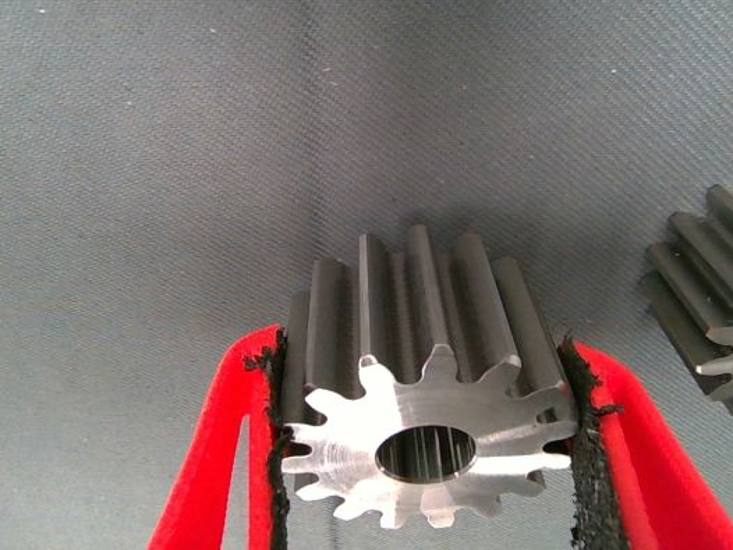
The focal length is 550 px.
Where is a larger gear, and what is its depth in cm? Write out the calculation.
Location: (422, 355)
Opposite edges: (284, 379), (562, 372)
Span in the image = √((562 − 284)² + (379 − 372)²) = 278 px
Real span ≈ 4.2 cm
Depth = focal length × real span ÷ span in the image = 550 × 4.2 ÷ 278 = 8.3 cm
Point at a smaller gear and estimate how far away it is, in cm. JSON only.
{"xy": [723, 286], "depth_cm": 9.4}
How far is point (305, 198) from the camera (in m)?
0.11
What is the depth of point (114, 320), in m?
0.12
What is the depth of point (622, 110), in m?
0.10
